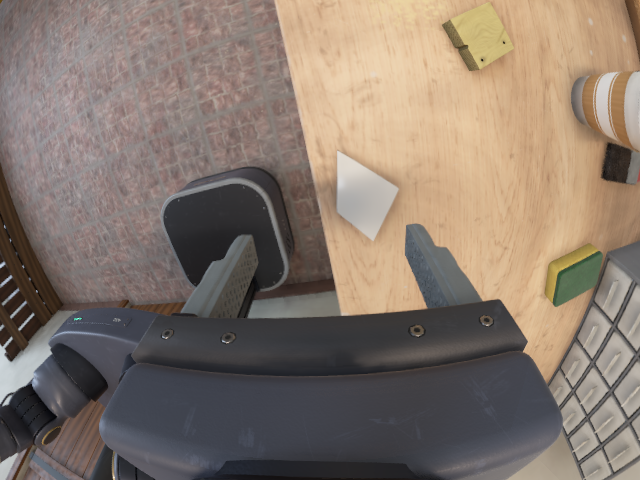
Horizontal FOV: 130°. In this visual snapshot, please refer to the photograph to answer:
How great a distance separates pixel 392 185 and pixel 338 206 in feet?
0.183

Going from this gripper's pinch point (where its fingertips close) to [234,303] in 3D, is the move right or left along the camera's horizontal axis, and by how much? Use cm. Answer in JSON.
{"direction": "left", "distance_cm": 4.6}

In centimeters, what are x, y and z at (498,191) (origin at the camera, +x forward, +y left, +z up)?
(26.1, -19.4, 5.3)

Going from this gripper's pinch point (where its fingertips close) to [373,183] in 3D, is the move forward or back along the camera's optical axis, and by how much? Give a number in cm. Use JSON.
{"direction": "forward", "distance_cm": 9.4}

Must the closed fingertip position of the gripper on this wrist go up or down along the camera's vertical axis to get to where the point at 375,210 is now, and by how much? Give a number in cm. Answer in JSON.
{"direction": "up", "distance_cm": 3.1}

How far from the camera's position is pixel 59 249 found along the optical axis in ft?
4.587

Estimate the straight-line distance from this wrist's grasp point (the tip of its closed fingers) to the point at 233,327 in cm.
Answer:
9.6

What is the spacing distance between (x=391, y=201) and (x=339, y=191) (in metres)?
0.052

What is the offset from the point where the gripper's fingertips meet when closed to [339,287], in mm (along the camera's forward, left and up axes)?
(161, -17, -53)

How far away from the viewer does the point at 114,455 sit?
0.213 metres

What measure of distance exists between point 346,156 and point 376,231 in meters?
0.082

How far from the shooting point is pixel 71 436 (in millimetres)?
656

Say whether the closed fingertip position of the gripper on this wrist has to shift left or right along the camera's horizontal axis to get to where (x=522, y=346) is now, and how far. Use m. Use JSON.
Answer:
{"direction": "right", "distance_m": 0.047}

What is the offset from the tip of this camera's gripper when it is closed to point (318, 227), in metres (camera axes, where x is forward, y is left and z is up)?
(1.096, 0.012, 0.058)

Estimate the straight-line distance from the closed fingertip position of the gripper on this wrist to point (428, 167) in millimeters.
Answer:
155

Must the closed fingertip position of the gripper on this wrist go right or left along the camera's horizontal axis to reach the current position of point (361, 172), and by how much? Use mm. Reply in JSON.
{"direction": "right", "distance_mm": 33}

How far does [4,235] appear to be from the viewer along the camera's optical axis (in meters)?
1.140

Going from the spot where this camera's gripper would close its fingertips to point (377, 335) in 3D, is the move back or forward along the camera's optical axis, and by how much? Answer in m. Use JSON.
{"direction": "back", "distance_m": 0.096}

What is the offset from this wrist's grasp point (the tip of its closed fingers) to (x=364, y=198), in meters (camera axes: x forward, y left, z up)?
(0.102, -0.037, 0.042)

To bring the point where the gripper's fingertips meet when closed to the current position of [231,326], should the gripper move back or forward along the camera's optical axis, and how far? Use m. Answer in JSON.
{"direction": "back", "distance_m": 0.088}
